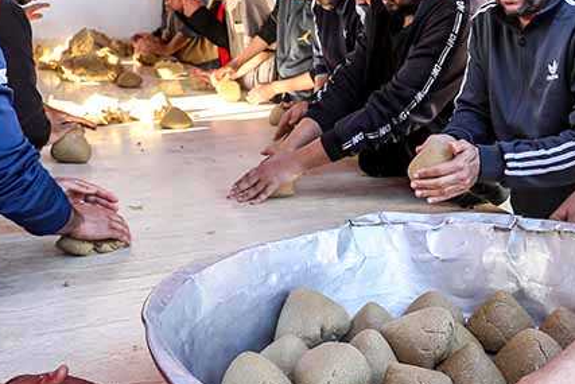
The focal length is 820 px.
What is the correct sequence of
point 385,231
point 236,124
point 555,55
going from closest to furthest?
point 385,231 → point 555,55 → point 236,124

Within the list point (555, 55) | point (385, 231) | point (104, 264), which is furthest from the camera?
point (555, 55)

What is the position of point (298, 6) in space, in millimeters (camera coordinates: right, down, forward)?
(49, -883, 3888)

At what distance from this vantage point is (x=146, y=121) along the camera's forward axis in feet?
11.1

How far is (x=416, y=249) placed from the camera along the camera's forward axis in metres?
1.47

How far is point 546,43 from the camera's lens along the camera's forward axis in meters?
2.15

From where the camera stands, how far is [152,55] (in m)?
5.25

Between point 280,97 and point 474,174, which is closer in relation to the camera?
point 474,174

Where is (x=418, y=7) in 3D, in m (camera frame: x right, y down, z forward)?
(0.40, -0.57, 2.55)

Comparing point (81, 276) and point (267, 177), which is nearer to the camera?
point (81, 276)

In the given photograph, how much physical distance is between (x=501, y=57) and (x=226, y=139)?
1.16 m

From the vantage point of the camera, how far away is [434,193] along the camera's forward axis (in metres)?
1.99

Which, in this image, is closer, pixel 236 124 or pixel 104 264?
pixel 104 264

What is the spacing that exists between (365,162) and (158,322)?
1.66 metres

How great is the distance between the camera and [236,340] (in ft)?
4.21

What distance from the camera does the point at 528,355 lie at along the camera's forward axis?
3.78ft

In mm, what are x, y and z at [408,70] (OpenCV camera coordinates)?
(360, -363, 2470)

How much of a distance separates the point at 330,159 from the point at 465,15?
588 millimetres

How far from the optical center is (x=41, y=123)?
2374 mm

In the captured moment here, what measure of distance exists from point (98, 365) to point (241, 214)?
90cm

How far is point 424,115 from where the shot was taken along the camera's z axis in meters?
2.52

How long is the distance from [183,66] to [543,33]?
312 cm

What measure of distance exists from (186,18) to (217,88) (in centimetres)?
112
